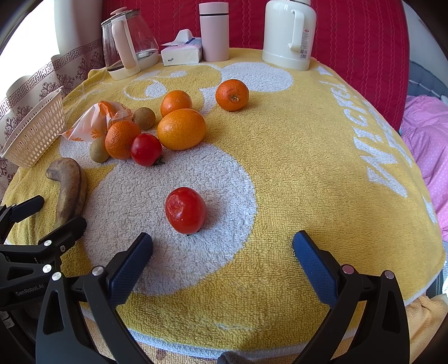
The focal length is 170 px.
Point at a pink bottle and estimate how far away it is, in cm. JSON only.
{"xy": [212, 49], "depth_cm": 31.0}
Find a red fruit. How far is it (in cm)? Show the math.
Position in the image: (185, 210)
Edge pixels: (175, 189), (196, 231)
Span in the image = sqrt((196 - 175)**2 + (231 - 189)**2) = 47 px
Physical span ~ 3.0 cm
Distance = focal length * physical span / span in the image = 170 * 3.0 / 47 = 10.9 cm
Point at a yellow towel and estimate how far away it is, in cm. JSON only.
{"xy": [310, 158], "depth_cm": 15.1}
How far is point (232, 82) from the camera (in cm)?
17.3
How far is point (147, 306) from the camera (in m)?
0.082
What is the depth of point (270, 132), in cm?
17.2
